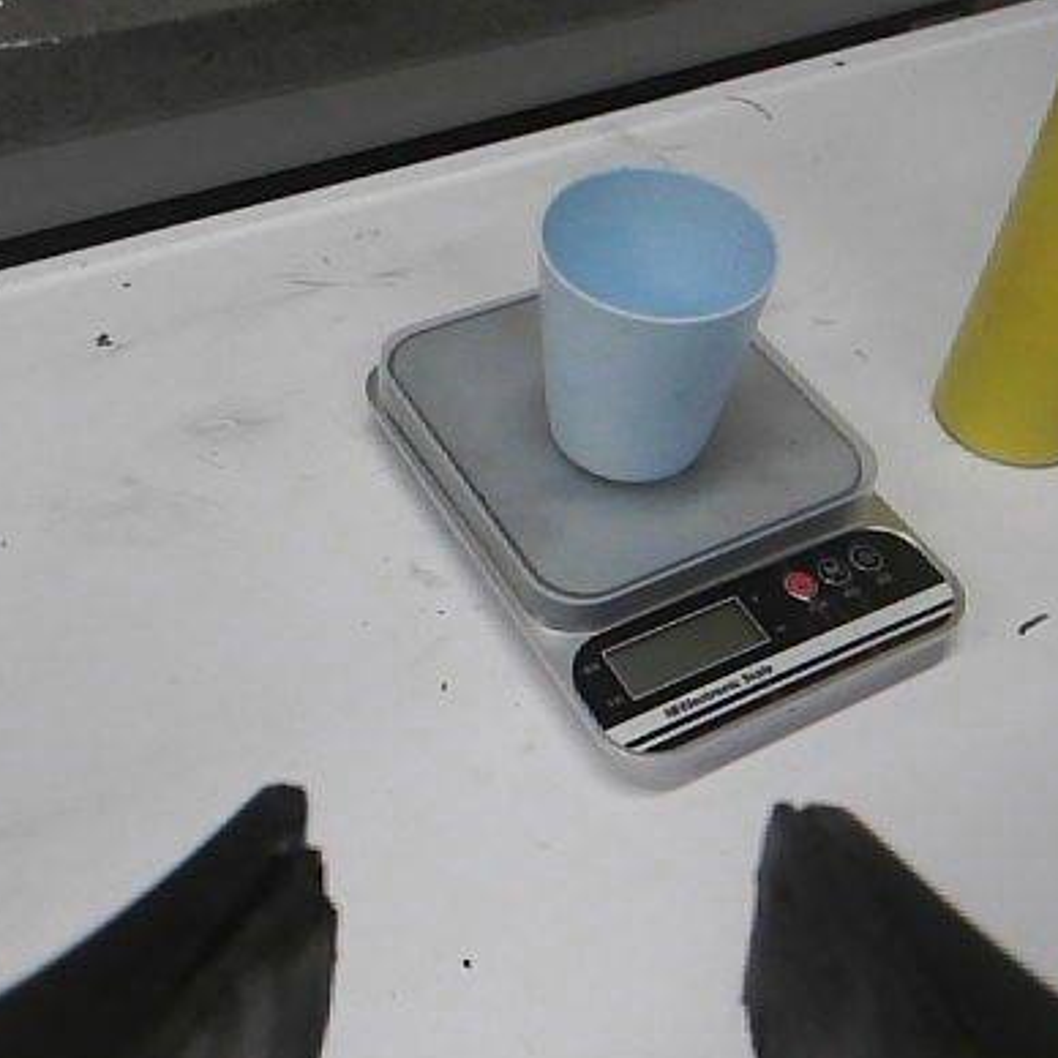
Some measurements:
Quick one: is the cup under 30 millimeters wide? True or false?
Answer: false
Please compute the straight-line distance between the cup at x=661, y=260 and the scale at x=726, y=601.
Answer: 117 millimeters
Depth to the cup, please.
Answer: 451 millimeters
